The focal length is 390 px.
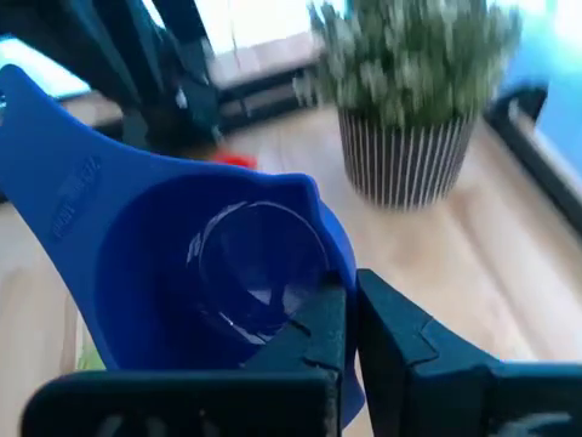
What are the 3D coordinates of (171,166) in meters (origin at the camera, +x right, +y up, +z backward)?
(-0.032, 0.014, -0.107)

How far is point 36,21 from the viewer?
19.5cm

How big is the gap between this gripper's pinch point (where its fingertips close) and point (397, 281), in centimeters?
28.5

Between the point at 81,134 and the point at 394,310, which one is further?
the point at 81,134

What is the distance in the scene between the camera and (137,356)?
0.376 ft

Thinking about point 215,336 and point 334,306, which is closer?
point 334,306

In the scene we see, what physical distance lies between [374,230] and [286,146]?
0.163 meters

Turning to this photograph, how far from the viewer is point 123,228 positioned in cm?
11.4

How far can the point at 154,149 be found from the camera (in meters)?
0.494

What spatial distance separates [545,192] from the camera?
0.400 metres

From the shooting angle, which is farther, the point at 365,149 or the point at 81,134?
the point at 365,149

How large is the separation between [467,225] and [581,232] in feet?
0.346

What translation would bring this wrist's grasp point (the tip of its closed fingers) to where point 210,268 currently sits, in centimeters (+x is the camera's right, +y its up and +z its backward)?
(-4.3, 0.3, -2.0)

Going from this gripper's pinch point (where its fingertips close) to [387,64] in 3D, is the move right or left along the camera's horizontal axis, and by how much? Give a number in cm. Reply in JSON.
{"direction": "right", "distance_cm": 5.2}

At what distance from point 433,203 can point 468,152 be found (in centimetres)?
8.9

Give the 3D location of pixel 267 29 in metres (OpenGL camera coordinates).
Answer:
(-0.037, 0.305, -0.638)

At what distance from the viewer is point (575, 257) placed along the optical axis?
1.171 ft

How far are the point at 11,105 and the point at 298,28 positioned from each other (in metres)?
0.576

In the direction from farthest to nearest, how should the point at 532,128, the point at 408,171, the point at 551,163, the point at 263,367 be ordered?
the point at 532,128 > the point at 551,163 > the point at 408,171 > the point at 263,367

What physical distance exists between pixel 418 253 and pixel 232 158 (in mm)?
238

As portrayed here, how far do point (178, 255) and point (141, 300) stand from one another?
0.057ft

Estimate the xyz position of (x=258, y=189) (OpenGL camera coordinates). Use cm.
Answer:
(-0.9, 0.8, -11.0)

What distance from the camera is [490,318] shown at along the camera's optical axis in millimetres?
342

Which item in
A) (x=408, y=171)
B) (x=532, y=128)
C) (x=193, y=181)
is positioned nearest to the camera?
(x=193, y=181)

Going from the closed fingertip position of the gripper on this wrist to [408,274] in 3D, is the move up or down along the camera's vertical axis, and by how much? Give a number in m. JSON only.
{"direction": "down", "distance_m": 0.036}

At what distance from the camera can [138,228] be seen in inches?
4.60

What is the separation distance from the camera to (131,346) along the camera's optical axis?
0.115 m
